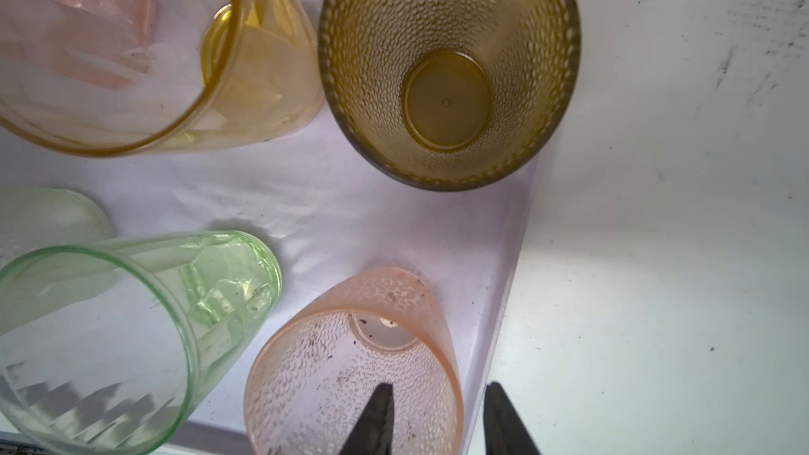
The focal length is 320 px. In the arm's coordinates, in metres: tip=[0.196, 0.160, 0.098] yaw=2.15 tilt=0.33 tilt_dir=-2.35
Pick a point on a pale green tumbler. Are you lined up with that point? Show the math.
Pale green tumbler: pixel (101, 393)
Spot straight below the gripper: (446, 289)
Gap right in the image ≈ -0.145 m
Gap up in the image ≈ -0.024 m
Image right, in the arm's axes = (cos(yaw), sin(yaw)) = (cos(2.15), sin(2.15)) = (-0.547, 0.837)
Image up, in the arm's axes = (-sin(yaw), cos(yaw)) = (-0.837, -0.547)
Move = gap right × image right + gap up × image up = -0.145 × (-0.547, 0.837) + (-0.024) × (-0.837, -0.547) = (0.099, -0.108) m
Target = tip + move = (0.196, 0.160) + (0.099, -0.108) = (0.295, 0.052) m
Length of the move = √(0.099² + (-0.108)²) = 0.147 m
Lined up (within 0.02 m)? 0.147 ≥ 0.02, so no
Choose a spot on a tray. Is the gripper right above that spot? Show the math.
Tray: pixel (295, 190)
Spot straight below the gripper: (446, 289)
Gap right in the image ≈ -0.082 m
Gap up in the image ≈ 0.054 m
Image right, in the arm's axes = (cos(yaw), sin(yaw)) = (cos(2.15), sin(2.15)) = (-0.547, 0.837)
Image up, in the arm's axes = (-sin(yaw), cos(yaw)) = (-0.837, -0.547)
Move = gap right × image right + gap up × image up = -0.082 × (-0.547, 0.837) + 0.054 × (-0.837, -0.547) = (0.000, -0.098) m
Target = tip + move = (0.196, 0.160) + (0.000, -0.098) = (0.196, 0.062) m
Length of the move = √(0.000² + (-0.098)²) = 0.098 m
Lined up (within 0.02 m)? 0.098 ≥ 0.02, so no
